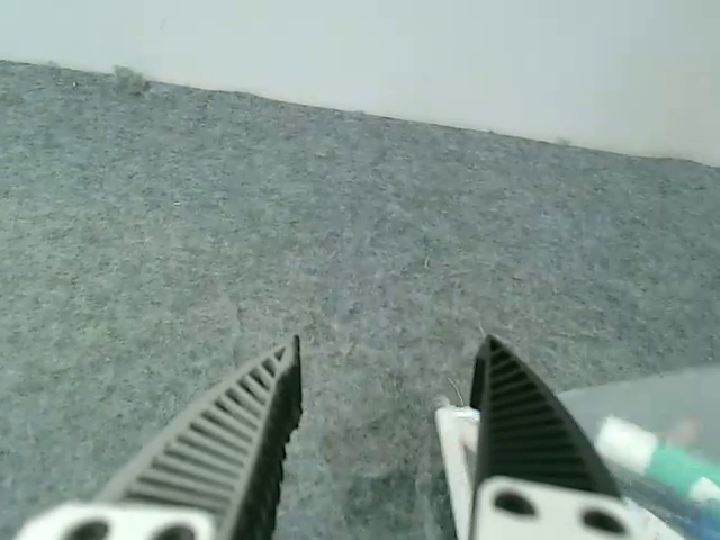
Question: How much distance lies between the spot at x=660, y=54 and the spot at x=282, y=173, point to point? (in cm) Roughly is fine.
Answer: 33 cm

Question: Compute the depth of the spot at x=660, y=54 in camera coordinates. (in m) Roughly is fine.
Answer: 0.42 m

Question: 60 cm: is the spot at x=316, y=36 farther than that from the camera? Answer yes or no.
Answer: no

